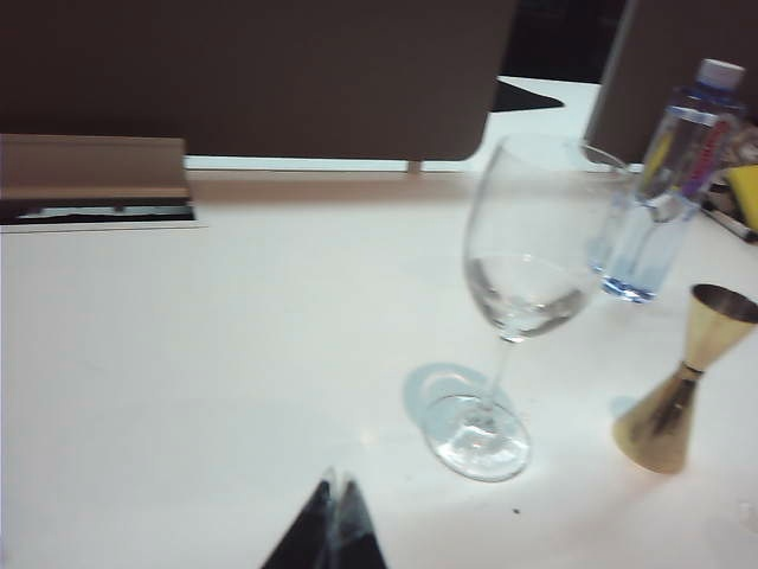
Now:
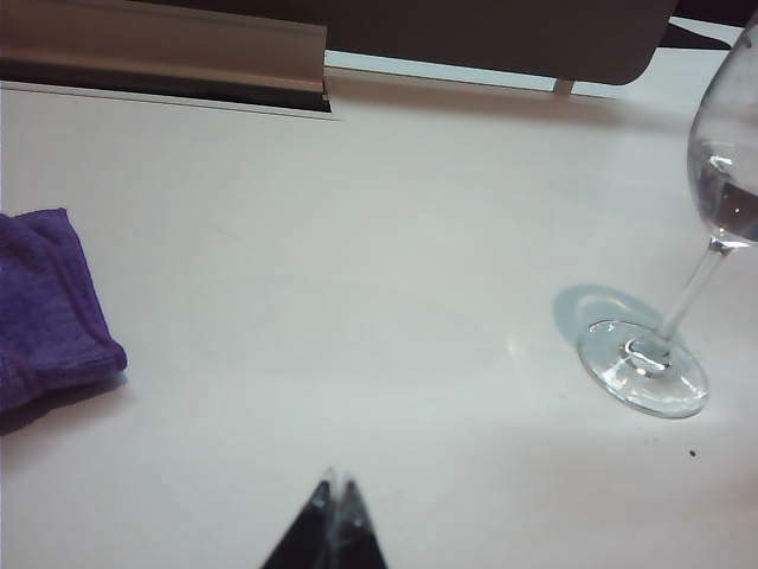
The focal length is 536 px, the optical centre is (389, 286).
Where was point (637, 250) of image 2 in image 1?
[476, 322]
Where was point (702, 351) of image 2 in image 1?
[527, 411]
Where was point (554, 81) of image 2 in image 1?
[405, 162]
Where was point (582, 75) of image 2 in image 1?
[426, 156]
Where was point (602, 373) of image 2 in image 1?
[441, 449]
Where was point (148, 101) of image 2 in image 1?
[5, 233]
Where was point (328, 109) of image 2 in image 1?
[192, 217]
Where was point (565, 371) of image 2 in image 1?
[411, 453]
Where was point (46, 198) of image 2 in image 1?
out of view
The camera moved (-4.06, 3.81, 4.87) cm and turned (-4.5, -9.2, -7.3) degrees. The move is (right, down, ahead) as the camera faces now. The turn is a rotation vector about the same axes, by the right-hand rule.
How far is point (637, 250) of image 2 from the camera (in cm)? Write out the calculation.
Match in image 1: (476, 322)
Lens distortion: small
With the camera's turn undone = (476, 322) rotated by (4.5, 9.2, 7.3) degrees = (564, 297)
Shift in x = 564 - 637 = -73 px
Pixels from centre = 564 - 389 = 175 px
Depth = (focal length · move right - pixels from centre · move ahead) / shift = (536 · (-4.06) - 175 · 4.87) / (-73) = (-2176.16 - 852.25) / (-73) = -3028.41 / (-73) = 41.5 cm
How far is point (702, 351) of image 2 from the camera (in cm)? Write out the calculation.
Match in image 1: (527, 411)
Lens distortion: small
With the camera's turn undone = (527, 411) rotated by (4.5, 9.2, 7.3) degrees = (605, 395)
Shift in x = 605 - 702 = -97 px
Pixels from centre = 605 - 389 = 216 px
Depth = (focal length · move right - pixels from centre · move ahead) / shift = (536 · (-4.06) - 216 · 4.87) / (-97) = (-2176.16 - 1051.92) / (-97) = -3228.08 / (-97) = 33.3 cm
